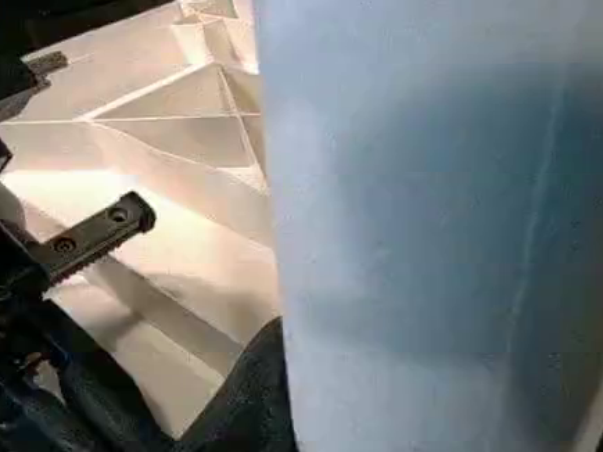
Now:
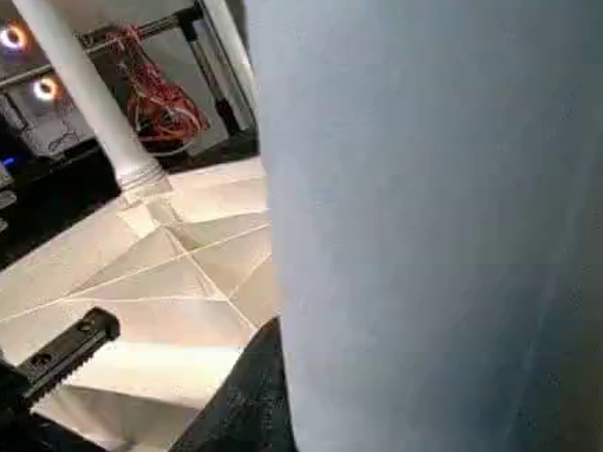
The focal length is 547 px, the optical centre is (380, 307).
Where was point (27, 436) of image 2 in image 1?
[39, 332]
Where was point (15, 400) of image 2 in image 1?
[31, 294]
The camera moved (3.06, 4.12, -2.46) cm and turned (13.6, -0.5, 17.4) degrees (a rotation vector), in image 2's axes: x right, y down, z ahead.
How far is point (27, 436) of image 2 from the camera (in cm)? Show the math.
Same point in image 1: (39, 332)
Lens distortion: small
With the camera's turn undone = (39, 332) rotated by (-13.6, 0.5, -17.4) degrees = (69, 572)
Disparity in y = 572 - 436 = 136 px
Pixels from centre = 572 - 307 = 265 px
Depth = (focal length * move down - pixels from centre * move ahead) / disparity = (547 * 4.12 - 265 * (-2.46)) / 136 = (2253.64 - (-651.9)) / 136 = 2905.54 / 136 = 21.4 cm
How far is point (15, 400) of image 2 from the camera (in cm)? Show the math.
Same point in image 1: (31, 294)
Lens distortion: small
With the camera's turn undone = (31, 294) rotated by (-13.6, 0.5, -17.4) degrees = (54, 534)
Disparity in y = 534 - 400 = 134 px
Pixels from centre = 534 - 307 = 227 px
Depth = (focal length * move down - pixels from centre * move ahead) / disparity = (547 * 4.12 - 227 * (-2.46)) / 134 = (2253.64 - (-558.42)) / 134 = 2812.06 / 134 = 21.0 cm
